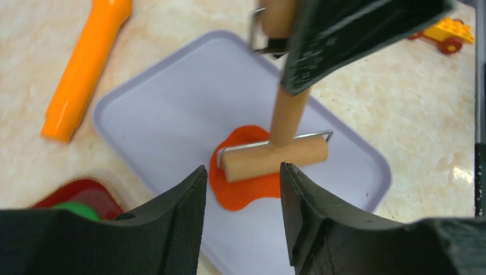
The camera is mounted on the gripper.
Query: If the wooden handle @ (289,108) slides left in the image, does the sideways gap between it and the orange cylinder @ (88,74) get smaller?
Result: yes
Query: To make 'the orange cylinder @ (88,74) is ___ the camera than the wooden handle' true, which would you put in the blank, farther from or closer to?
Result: farther from
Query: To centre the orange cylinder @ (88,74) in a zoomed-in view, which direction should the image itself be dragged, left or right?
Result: right
